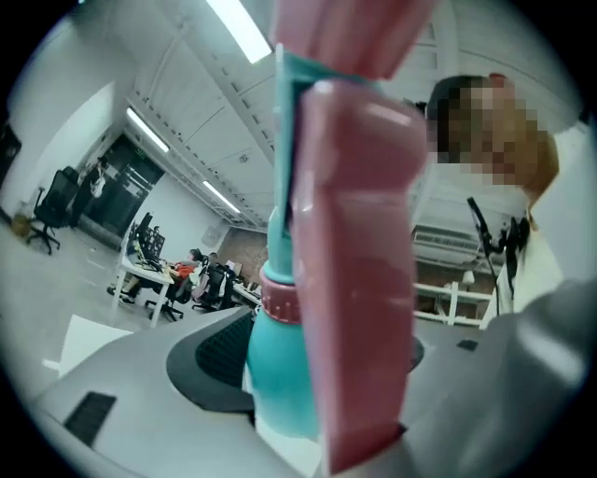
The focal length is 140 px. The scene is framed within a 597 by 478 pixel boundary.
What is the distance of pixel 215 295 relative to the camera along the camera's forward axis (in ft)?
8.035

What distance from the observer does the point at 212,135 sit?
1.839 meters

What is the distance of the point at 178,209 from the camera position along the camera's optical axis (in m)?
3.573

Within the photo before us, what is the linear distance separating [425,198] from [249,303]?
3919 millimetres

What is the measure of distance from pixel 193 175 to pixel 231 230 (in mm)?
2413

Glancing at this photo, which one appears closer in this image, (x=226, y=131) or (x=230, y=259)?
(x=226, y=131)

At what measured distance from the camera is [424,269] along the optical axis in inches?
91.25

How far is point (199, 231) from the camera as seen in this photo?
424.3 centimetres

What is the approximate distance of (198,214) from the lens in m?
4.125

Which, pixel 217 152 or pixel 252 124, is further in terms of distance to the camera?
pixel 217 152

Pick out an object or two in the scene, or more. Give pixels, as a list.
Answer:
- pink trigger (365, 261)

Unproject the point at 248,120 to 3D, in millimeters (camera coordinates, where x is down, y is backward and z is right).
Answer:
(-1468, -1402, -609)

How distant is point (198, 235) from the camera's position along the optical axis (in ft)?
13.897

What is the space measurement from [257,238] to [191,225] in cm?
229.6

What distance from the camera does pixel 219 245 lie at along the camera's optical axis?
4.916 m

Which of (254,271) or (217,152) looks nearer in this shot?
(217,152)

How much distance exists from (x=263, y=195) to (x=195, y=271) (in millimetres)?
2114

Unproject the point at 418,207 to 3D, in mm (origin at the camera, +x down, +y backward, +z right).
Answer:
(-438, -1601, 1682)
